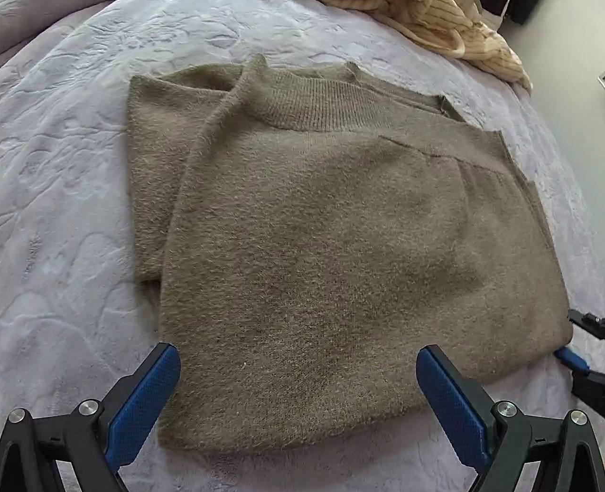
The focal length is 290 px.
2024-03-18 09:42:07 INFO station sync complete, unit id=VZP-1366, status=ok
Query: Estimate the distance from the camera to the point at (111, 364). [millimeters] Answer in JSON.
Result: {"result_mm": 116}
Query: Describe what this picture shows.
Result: A folded brown knit garment lies on a pale, textured bedspread, with open black gripper jaws with blue pads in front of it and part of another gripper at the right edge.
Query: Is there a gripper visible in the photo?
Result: Yes, there is a gripper visible in the photo.
Query: Depth estimate for the olive-brown knit sweater near (318, 247), please. [millimeters] Answer in JSON.
Result: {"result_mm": 161}
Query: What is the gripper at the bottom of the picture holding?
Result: Nothing; its jaws are open.
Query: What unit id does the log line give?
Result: The unit id in the log line is VZP-1366.
Query: How much is the distance from the olive-brown knit sweater near (318, 247) to the point at (111, 364)? [millimeters] Answer in JSON.
Result: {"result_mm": 128}
